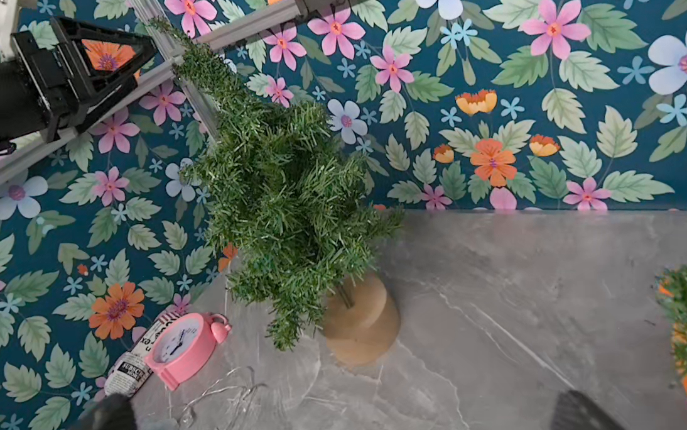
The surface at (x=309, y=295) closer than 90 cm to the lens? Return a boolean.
true

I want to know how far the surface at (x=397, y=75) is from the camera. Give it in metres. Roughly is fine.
about 0.66 m

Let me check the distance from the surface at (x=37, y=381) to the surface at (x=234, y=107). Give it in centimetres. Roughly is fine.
about 64 cm

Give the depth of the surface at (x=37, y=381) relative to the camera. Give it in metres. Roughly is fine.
about 0.74 m

